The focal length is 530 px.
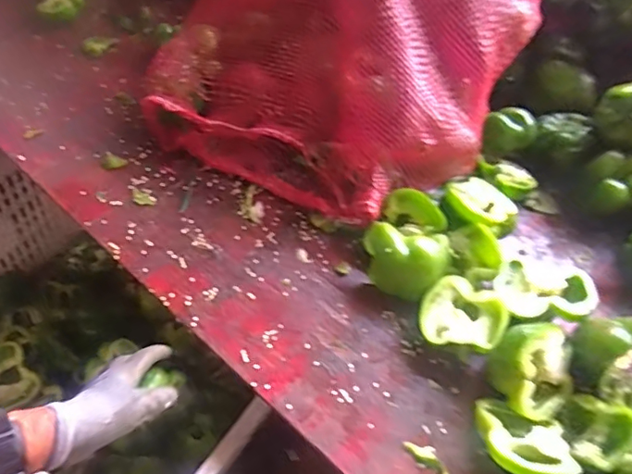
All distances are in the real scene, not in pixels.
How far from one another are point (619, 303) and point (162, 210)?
0.556m

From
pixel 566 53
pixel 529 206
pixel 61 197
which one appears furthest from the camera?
pixel 566 53

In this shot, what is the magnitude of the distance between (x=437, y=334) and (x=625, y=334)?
6.52 inches

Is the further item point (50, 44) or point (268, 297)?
point (50, 44)

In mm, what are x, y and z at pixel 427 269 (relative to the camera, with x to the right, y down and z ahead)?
(114, 35, 593)

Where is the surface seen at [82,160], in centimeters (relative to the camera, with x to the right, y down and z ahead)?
(-29.4, -9.7, 63.5)

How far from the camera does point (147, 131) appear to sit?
681 mm

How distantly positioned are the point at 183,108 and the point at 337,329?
1.026 ft

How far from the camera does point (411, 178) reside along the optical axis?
653mm

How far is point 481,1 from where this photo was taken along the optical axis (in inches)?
24.59

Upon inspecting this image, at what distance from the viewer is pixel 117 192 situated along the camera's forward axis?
61.7 cm

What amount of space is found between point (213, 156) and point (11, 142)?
270mm

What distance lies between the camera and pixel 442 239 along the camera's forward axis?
60.4 cm

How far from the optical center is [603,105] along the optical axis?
0.755m

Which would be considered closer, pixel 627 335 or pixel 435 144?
pixel 627 335

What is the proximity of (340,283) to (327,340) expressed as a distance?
0.075 metres

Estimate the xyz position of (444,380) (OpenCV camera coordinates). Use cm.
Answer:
(12.7, 14.7, 57.6)

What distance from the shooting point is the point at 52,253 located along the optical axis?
0.955 m

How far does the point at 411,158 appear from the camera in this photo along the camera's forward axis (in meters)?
0.623

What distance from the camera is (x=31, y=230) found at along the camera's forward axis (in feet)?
2.828

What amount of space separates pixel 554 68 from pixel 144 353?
2.213 feet

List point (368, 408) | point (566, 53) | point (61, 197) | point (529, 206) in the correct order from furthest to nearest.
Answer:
point (566, 53) → point (529, 206) → point (61, 197) → point (368, 408)

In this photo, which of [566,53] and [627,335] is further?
[566,53]
